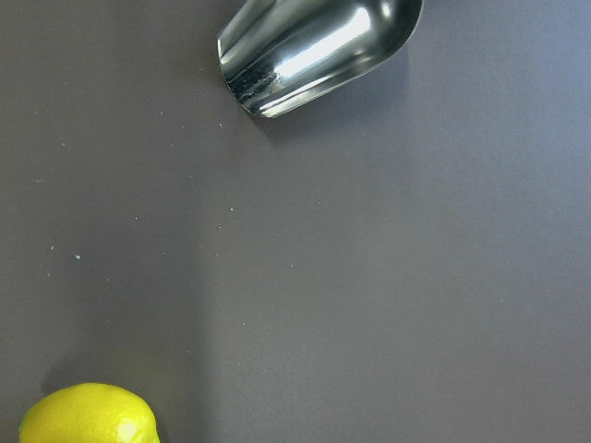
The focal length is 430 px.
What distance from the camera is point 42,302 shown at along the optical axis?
31.5 cm

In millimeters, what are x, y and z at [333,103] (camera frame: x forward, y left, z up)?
(318, -28, 87)

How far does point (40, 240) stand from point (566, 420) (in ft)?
1.396

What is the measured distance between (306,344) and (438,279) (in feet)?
0.368

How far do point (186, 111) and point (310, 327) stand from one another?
0.186 m

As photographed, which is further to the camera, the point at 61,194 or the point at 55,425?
the point at 61,194

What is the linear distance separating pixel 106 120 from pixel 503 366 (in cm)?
35.3

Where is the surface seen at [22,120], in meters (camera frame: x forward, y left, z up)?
(0.310, 0.199, 0.073)

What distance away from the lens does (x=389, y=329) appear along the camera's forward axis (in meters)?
0.325

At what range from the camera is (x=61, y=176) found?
1.024 feet

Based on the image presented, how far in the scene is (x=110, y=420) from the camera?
26.5 cm

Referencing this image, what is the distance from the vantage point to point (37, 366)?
0.316 meters

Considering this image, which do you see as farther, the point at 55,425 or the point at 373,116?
the point at 373,116

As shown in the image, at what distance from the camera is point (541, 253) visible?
0.328 metres

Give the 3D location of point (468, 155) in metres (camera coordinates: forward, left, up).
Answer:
(0.323, -0.130, 0.049)

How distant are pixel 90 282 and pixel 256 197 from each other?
138mm

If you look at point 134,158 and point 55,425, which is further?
point 134,158

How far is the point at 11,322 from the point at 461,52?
0.391 metres

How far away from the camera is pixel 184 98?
0.314m

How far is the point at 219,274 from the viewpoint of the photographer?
319mm

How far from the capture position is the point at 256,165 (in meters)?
0.317
